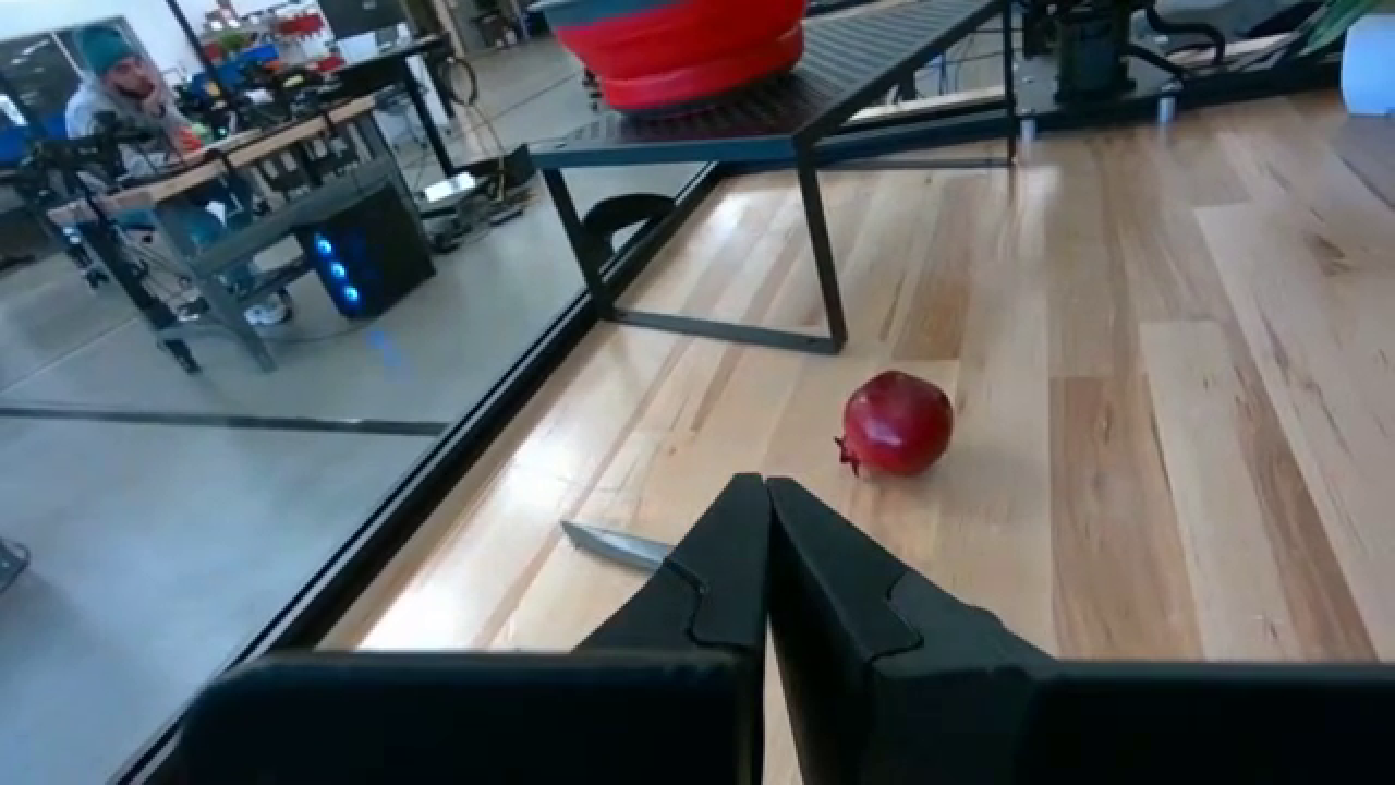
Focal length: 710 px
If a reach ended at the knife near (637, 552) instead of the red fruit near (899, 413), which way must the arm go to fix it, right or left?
Right.
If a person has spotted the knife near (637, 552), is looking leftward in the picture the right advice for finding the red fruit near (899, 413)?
No.
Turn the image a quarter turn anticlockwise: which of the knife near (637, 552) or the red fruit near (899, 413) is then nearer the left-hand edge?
The red fruit.
